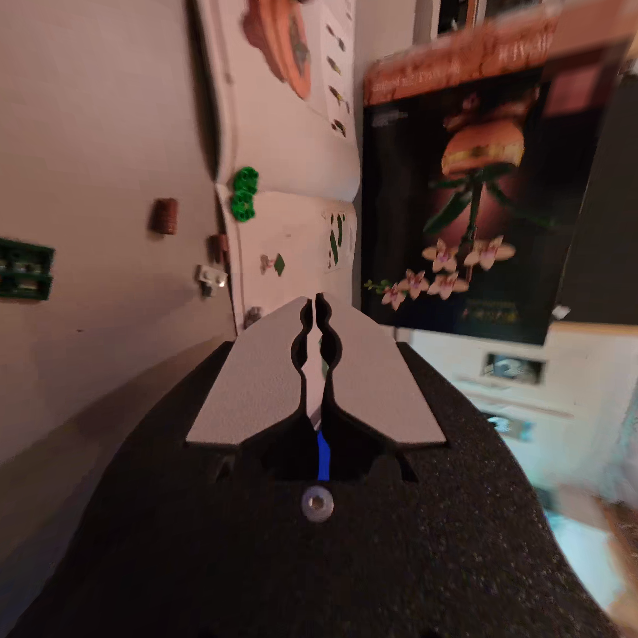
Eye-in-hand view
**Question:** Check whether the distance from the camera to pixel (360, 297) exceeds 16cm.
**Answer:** yes

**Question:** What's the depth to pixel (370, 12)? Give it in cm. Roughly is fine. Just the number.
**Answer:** 26

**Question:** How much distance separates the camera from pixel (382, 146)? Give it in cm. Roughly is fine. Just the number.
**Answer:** 28

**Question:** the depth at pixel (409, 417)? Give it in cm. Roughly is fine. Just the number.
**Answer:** 7

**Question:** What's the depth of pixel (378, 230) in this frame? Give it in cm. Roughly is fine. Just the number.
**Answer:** 30

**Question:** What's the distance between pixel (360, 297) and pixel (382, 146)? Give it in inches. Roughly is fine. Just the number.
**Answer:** 6

